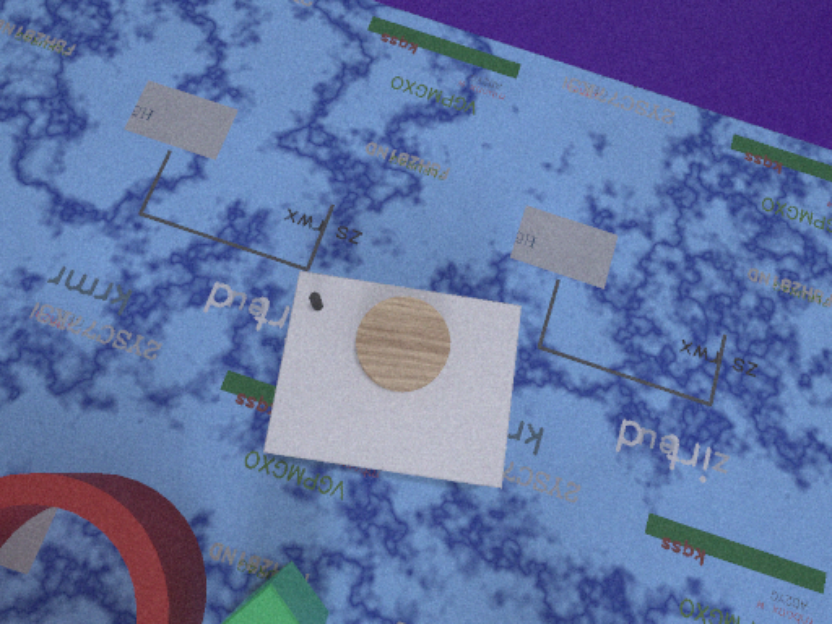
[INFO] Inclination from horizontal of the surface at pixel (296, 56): 0°
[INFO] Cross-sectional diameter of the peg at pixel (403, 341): 3.4 centimetres
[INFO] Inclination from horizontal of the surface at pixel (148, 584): 0°
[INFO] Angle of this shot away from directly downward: 14°
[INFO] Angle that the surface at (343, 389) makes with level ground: 0°
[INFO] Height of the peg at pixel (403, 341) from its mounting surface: 0.8 centimetres
